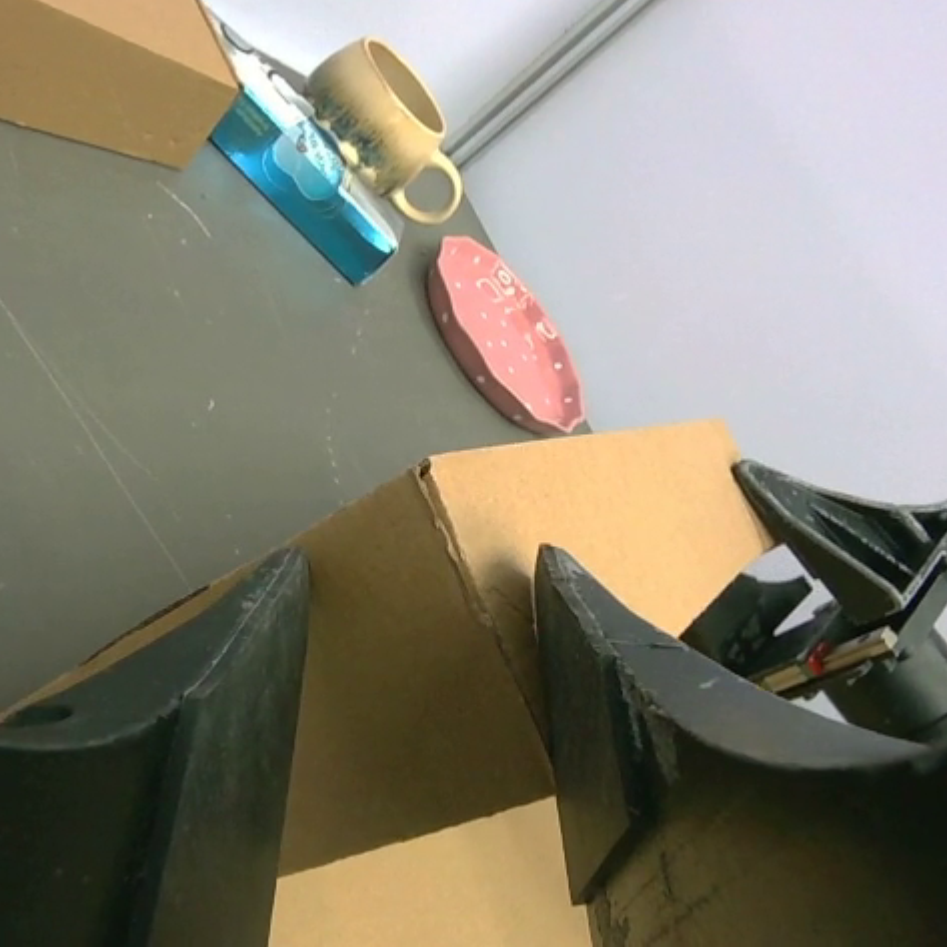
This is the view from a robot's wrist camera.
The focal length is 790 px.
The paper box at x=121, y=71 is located 338 millimeters from the end effector's fingertips.
